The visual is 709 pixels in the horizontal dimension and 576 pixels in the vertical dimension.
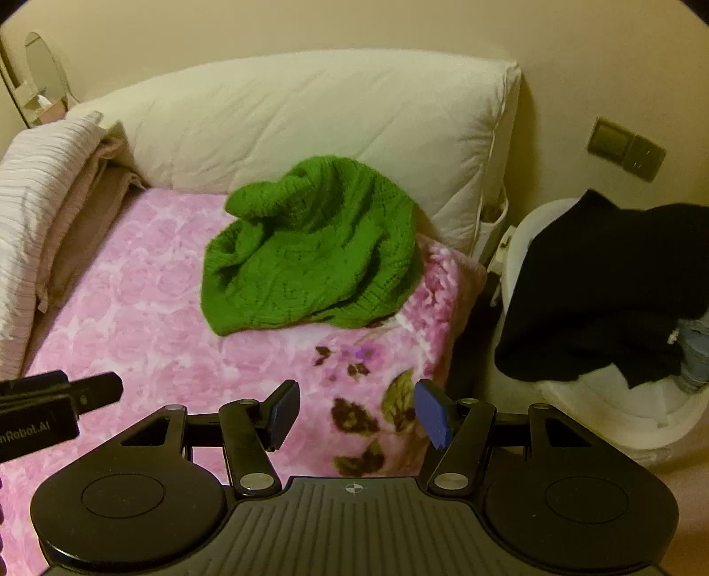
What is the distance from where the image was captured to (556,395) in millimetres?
353

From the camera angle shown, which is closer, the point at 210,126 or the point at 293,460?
the point at 293,460

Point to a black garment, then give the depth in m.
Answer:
(593,288), 0.308 m

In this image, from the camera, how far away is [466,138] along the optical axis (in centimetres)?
40.7

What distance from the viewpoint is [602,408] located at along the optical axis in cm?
33.1

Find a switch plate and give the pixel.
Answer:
(623, 145)

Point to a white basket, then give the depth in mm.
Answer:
[620,412], 322 mm

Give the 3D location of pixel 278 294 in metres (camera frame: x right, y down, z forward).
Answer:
(-0.108, -0.017, 0.456)

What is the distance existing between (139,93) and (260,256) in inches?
22.75

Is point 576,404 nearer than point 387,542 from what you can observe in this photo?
No

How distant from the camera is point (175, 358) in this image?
470mm

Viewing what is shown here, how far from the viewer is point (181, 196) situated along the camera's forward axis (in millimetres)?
672

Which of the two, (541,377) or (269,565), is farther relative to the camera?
(541,377)

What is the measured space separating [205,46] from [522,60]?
2.072 ft

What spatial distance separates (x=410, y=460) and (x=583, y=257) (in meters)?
0.343

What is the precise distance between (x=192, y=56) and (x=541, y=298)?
82.8 cm

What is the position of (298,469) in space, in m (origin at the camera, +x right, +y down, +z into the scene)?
(-0.069, 0.197, 0.364)

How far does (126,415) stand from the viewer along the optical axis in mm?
430

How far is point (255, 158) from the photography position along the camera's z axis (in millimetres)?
527

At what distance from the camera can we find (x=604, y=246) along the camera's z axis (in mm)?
331
